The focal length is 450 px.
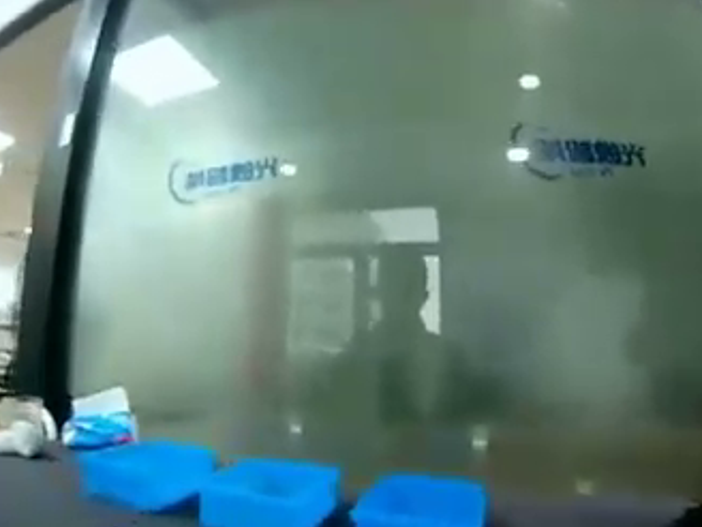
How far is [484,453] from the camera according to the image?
1.999ft

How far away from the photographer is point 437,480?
48.3cm

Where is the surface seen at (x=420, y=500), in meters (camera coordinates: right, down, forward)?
(0.092, 0.264, 0.468)

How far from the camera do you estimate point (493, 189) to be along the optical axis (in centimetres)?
69.0

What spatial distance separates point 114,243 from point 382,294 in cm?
57.8

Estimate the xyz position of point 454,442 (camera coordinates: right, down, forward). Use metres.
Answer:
(0.163, 0.254, 0.623)

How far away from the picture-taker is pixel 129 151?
91.4cm

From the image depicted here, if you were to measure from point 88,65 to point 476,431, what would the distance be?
1.204 meters

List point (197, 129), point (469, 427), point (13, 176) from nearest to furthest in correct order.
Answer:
point (469, 427) → point (197, 129) → point (13, 176)

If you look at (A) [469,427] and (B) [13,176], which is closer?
(A) [469,427]

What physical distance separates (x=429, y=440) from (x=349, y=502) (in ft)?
0.522

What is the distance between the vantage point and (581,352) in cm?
60.5

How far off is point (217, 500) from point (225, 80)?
0.802 m

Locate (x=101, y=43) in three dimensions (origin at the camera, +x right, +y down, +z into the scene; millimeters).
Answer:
(-631, -640, 1010)

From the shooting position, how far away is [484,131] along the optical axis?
71.3cm

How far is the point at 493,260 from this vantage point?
0.668 m

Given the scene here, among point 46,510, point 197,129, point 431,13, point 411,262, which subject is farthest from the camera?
point 197,129

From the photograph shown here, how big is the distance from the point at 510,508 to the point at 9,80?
1.955m

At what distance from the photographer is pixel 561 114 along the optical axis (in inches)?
26.94

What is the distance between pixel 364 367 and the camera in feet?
2.240

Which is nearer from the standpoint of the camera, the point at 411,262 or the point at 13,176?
the point at 411,262

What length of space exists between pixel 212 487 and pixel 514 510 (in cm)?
39.1

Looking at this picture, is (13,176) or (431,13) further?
(13,176)
